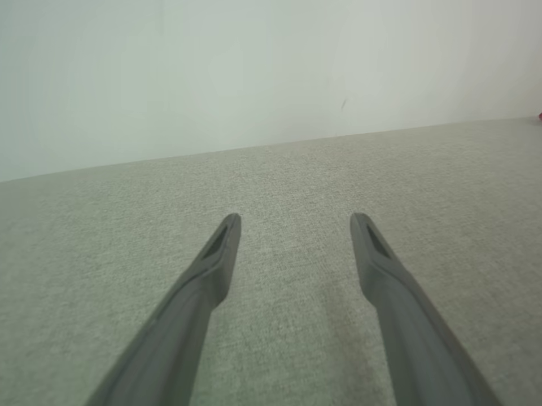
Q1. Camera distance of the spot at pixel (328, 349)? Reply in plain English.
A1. Maybe 0.107 meters.

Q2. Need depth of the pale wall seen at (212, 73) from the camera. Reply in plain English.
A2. Maybe 0.422 meters.

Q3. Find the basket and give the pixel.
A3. I don't see the basket anywhere in the frame.

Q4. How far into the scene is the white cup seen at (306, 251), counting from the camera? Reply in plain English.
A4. No white cup in view, so I can't say.

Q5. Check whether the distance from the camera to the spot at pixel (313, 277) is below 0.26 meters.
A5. Yes.

